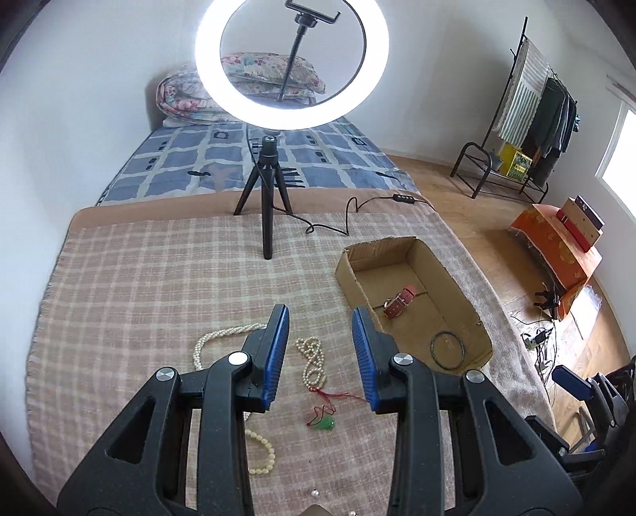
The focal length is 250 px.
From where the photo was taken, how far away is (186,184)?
0.552 meters

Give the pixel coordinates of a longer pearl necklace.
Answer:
(223, 337)

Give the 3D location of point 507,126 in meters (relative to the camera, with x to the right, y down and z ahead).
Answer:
(1.485, -0.976, 1.314)

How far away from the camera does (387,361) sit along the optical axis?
79 mm

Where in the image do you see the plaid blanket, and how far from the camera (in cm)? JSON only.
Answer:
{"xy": [159, 278], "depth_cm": 34.4}

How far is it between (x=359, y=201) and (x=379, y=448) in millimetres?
531

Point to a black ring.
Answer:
(448,351)

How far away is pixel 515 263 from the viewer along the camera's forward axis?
1.148m

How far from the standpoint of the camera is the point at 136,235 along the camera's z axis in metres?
0.389

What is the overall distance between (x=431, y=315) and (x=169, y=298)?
0.435 meters

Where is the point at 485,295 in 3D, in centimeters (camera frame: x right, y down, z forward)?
(36.1, 9.9, 43.8)

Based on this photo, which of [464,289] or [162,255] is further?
[464,289]

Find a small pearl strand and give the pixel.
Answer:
[313, 359]

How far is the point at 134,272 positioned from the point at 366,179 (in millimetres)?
663

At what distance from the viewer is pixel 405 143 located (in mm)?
1766

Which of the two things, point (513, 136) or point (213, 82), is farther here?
point (513, 136)

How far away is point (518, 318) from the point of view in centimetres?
84.4

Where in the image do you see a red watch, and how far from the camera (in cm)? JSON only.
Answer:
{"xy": [400, 304], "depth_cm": 34.3}

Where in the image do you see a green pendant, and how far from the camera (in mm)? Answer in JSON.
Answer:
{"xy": [324, 423], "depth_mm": 248}

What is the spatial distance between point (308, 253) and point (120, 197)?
1.739ft

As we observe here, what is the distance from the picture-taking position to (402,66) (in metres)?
1.275

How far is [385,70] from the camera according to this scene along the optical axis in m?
1.289

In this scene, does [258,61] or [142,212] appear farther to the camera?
[258,61]
